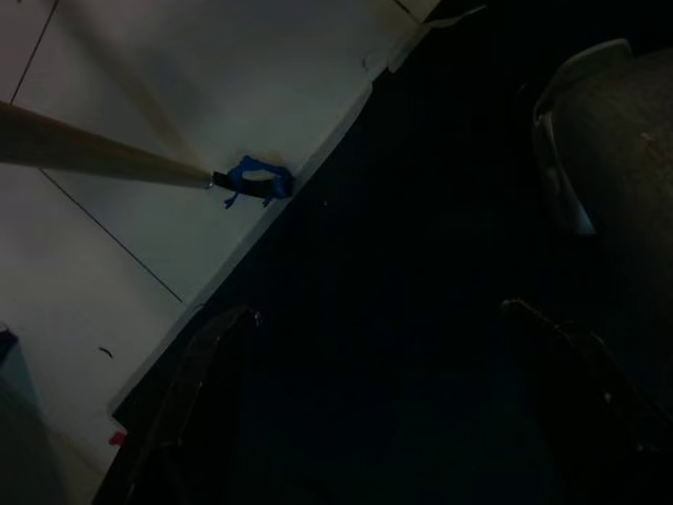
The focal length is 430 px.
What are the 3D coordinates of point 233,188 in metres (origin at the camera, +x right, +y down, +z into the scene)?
(-0.119, -0.070, 0.480)

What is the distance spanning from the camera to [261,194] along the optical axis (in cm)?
47.8

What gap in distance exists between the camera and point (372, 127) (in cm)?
43.2

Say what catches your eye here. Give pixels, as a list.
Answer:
- white tiled floor (125, 106)
- black mat (401, 263)

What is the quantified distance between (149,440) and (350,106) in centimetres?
40.8

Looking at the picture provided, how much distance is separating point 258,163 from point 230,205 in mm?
63

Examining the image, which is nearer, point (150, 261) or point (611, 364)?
point (611, 364)

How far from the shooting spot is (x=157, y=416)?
0.071m

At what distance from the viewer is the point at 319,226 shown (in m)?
0.470

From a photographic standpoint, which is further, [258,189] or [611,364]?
[258,189]

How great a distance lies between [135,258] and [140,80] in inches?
8.65

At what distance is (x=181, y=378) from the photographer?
7.8 centimetres

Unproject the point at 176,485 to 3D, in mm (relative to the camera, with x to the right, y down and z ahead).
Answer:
(-26, 37, 67)

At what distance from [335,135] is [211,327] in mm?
377

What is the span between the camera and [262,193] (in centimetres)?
47.7

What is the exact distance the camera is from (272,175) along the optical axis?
468mm

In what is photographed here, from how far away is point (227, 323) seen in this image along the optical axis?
0.096 meters
